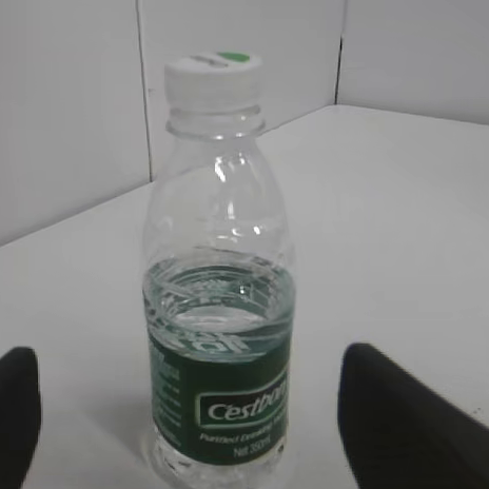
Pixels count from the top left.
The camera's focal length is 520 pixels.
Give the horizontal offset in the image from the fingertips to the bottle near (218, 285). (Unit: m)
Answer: 0.011 m to the right
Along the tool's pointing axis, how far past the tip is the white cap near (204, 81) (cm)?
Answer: Approximately 6.4 cm
